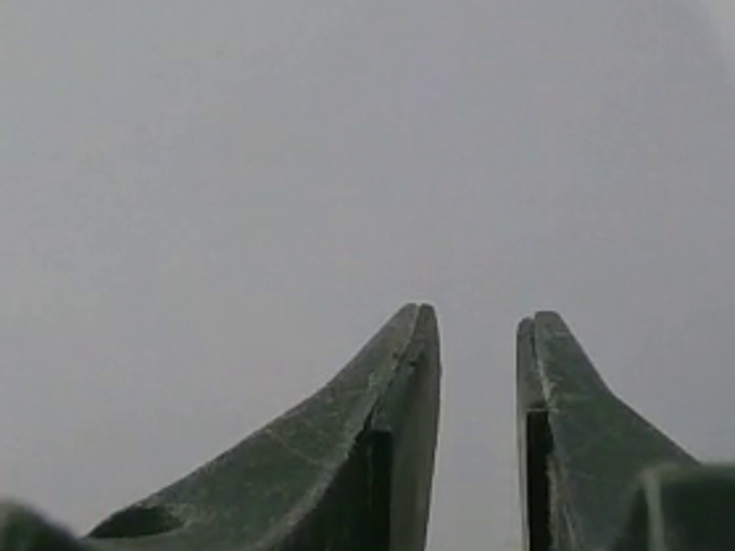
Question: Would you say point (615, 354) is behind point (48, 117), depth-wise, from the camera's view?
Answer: Yes.

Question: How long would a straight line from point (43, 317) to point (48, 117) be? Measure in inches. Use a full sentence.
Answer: As the crow flies, point (43, 317) to point (48, 117) is 7in.

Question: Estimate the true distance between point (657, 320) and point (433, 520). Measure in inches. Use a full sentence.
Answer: The distance separating point (657, 320) and point (433, 520) is roughly 11in.

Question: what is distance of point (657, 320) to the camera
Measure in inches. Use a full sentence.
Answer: Point (657, 320) is at a depth of 33in.

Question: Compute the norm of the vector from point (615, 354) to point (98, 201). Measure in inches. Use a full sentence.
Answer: The 3D distance between point (615, 354) and point (98, 201) comes to 17in.

